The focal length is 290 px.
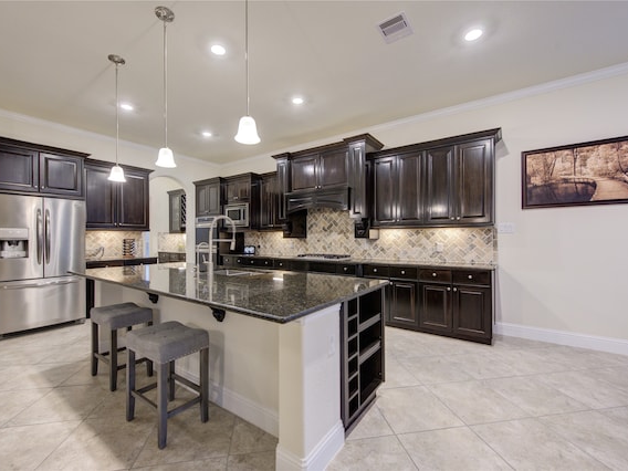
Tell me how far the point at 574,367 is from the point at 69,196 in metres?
6.32

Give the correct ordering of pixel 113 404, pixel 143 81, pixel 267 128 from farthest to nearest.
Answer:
pixel 267 128
pixel 143 81
pixel 113 404

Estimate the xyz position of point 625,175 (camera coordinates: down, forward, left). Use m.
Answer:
(-0.61, 3.00, -3.16)

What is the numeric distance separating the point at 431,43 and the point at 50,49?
351cm

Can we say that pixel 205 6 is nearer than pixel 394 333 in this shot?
Yes

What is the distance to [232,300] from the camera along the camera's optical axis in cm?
150

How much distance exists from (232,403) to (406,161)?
3.44m

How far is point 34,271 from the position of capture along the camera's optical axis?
12.0 ft

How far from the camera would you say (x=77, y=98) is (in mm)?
3565

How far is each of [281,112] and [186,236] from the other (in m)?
3.98

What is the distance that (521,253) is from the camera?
3.53 meters

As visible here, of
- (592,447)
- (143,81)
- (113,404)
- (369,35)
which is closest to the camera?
(592,447)

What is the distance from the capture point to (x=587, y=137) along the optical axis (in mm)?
3192

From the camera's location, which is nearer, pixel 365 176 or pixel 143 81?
pixel 143 81

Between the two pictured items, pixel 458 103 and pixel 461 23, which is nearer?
pixel 461 23

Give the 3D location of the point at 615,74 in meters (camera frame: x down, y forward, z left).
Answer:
(-1.67, 3.06, -3.12)

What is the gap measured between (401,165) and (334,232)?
1602 mm

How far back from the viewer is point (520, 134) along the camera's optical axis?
3546 millimetres

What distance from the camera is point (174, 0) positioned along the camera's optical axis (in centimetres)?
213

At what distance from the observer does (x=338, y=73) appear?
3125 mm

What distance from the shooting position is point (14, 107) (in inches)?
149

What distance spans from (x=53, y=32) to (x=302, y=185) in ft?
10.7

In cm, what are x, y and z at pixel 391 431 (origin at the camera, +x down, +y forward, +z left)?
(125, 186, -50)
